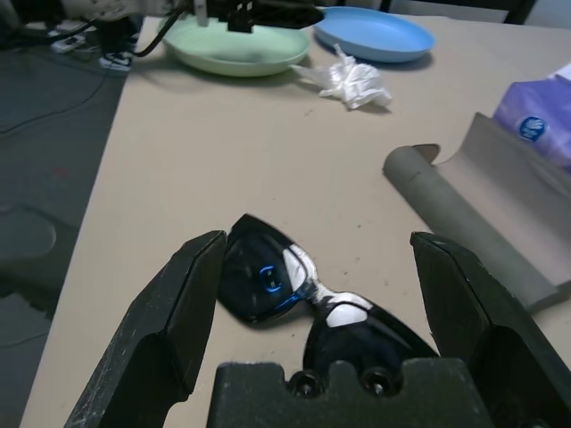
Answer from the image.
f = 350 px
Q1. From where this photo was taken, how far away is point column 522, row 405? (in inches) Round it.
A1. 3 in

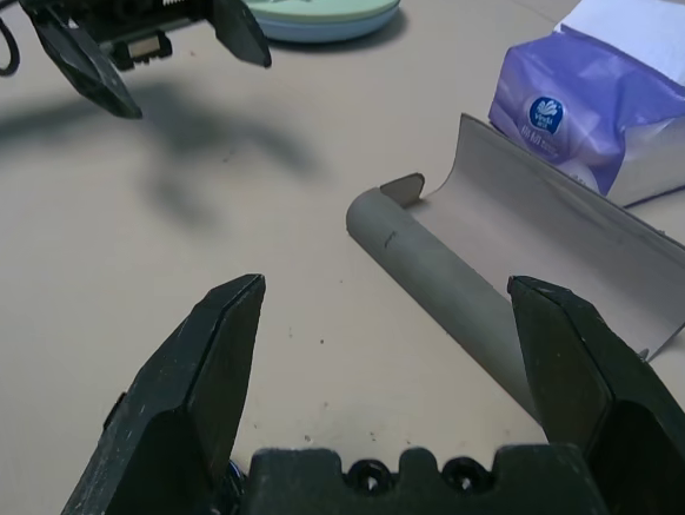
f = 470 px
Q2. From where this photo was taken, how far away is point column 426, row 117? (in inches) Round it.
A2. 14 in

